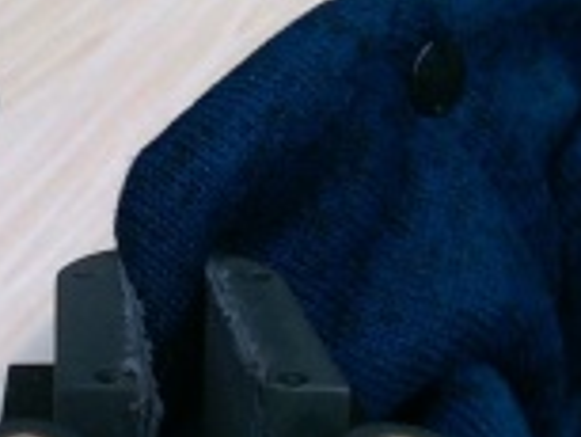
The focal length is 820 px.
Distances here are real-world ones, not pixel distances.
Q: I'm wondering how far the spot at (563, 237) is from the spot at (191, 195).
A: approx. 0.087 metres
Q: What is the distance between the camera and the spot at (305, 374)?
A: approx. 0.077 metres
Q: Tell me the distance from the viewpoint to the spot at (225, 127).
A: approx. 0.099 metres
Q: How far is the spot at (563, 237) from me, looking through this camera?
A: approx. 0.161 metres
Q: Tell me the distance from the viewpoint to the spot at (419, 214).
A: approx. 0.136 metres
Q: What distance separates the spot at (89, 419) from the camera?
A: approx. 0.075 metres
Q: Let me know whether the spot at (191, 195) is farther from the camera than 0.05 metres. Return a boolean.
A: true
